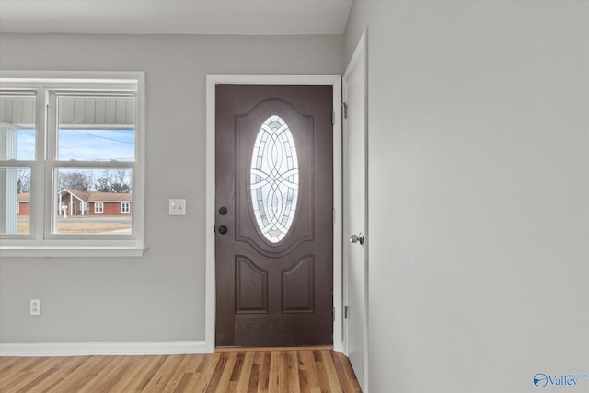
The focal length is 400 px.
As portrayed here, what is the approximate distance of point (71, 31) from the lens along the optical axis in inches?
116

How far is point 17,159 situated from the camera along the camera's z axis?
3064mm

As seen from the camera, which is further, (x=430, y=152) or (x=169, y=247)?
(x=169, y=247)

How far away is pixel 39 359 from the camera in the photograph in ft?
9.36

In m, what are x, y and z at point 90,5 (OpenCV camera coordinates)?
(-1.34, -1.25, 2.60)

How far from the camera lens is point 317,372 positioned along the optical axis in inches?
101

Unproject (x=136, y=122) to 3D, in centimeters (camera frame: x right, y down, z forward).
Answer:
(-121, -56, 302)

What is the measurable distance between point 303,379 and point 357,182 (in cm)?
127

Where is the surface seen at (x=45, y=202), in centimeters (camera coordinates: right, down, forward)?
(-191, 4, 304)

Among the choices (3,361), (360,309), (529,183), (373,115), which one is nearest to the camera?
(529,183)

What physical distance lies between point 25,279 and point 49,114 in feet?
4.13

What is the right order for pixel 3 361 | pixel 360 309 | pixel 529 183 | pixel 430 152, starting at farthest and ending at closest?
pixel 3 361, pixel 360 309, pixel 430 152, pixel 529 183

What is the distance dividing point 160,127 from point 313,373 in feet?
6.76

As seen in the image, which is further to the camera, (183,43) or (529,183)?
(183,43)

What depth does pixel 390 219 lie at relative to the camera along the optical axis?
1.64 metres

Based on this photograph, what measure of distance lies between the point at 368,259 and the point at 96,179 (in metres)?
2.23

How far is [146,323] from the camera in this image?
296 centimetres

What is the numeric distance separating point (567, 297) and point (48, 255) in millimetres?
3218

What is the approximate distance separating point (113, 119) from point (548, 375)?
321 cm

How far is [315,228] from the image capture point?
3021 mm

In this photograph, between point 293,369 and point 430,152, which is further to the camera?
point 293,369

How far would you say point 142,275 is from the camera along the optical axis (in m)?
2.97

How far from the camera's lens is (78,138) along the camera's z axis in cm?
310
